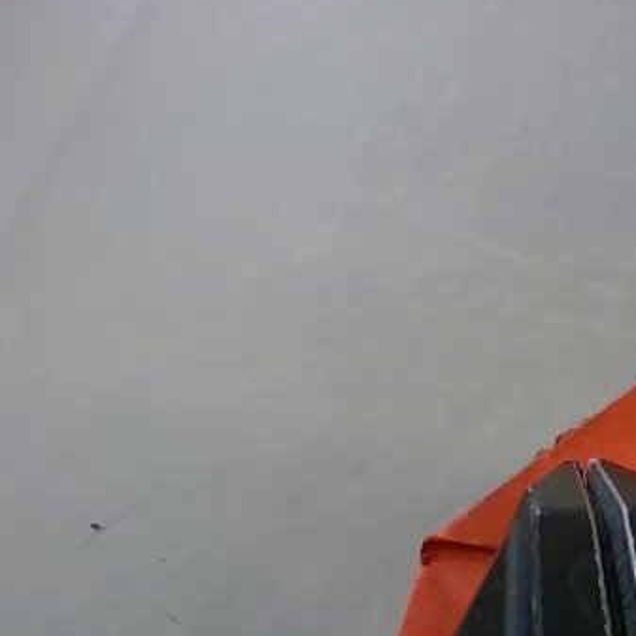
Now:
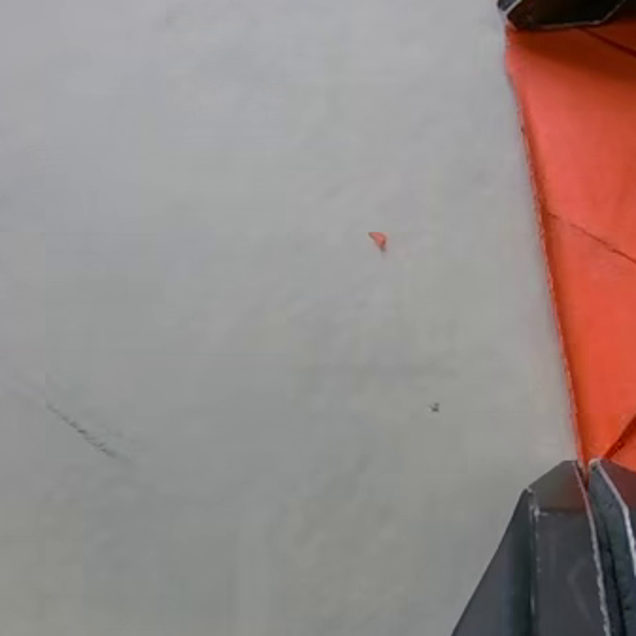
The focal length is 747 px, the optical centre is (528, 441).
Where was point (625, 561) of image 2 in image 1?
on the gripper
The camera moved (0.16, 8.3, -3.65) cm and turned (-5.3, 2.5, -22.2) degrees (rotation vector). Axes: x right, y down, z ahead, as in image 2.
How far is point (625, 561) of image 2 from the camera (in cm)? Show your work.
Match in image 1: it moves with the camera, so can't triangulate
Depth by eye ≈ 7.0 cm
